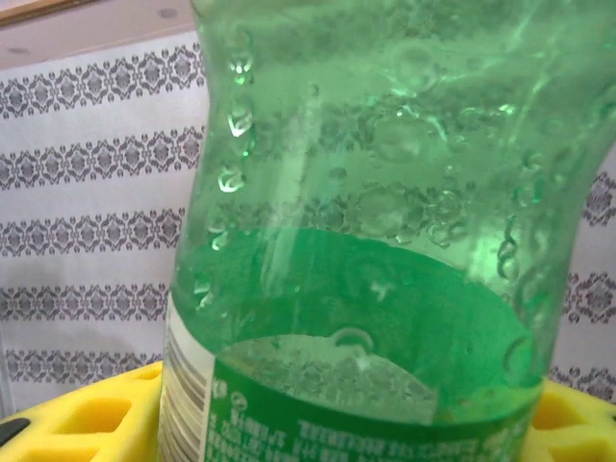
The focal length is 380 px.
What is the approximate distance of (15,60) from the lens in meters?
2.577

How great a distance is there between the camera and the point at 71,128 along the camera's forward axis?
27.51 inches

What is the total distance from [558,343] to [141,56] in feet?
2.628

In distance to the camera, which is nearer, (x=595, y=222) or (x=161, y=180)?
(x=595, y=222)

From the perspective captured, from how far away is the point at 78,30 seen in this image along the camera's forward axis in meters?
2.417

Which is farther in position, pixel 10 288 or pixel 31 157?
pixel 10 288

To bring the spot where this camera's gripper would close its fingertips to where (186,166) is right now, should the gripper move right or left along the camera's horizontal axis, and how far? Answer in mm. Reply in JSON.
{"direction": "left", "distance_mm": 211}

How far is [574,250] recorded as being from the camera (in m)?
0.511

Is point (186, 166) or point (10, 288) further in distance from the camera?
point (10, 288)

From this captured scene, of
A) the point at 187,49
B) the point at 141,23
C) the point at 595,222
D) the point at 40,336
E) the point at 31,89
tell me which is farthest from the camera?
the point at 141,23

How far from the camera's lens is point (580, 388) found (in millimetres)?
528

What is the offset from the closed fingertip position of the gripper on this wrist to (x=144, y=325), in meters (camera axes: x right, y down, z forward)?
(-0.308, 0.136, 0.616)

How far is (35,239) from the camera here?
74.7 cm

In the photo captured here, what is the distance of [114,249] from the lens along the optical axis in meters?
0.707

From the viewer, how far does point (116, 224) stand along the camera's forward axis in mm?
699

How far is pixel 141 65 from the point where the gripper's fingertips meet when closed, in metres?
0.710

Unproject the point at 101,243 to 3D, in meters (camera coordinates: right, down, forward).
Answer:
(-0.391, 0.015, 0.712)

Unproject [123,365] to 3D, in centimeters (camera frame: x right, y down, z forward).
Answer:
(-36.0, 25.4, 73.3)

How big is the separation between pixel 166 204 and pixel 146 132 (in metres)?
0.132

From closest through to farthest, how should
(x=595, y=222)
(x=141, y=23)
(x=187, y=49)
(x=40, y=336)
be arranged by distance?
(x=595, y=222)
(x=187, y=49)
(x=40, y=336)
(x=141, y=23)

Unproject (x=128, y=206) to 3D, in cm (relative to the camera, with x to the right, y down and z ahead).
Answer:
(-32.9, -5.2, 68.9)

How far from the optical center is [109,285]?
0.718 meters

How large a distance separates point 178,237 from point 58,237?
26.7 cm

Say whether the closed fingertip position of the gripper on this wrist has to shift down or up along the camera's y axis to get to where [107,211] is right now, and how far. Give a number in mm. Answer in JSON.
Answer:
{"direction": "up", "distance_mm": 80}

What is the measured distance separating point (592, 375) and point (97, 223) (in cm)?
84.4

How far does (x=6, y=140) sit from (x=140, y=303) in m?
0.419

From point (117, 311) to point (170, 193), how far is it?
25.7 centimetres
